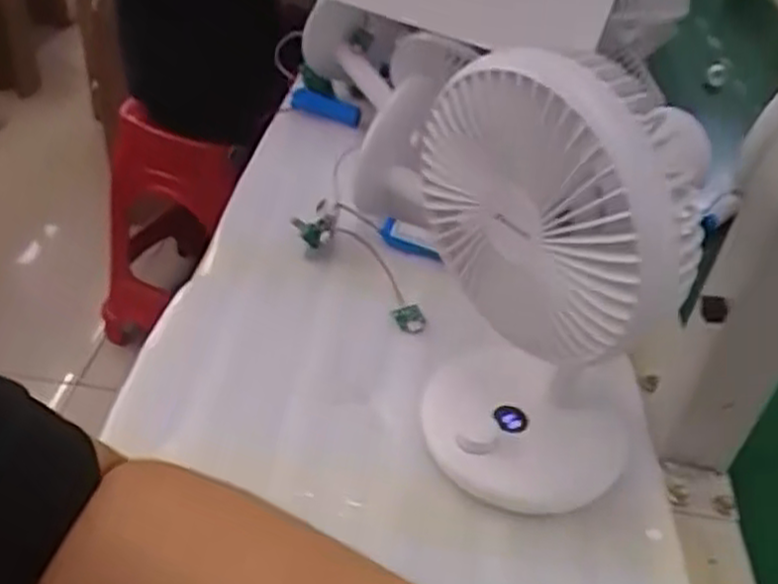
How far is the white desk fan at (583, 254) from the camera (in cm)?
36.0
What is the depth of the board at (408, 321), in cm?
50.3
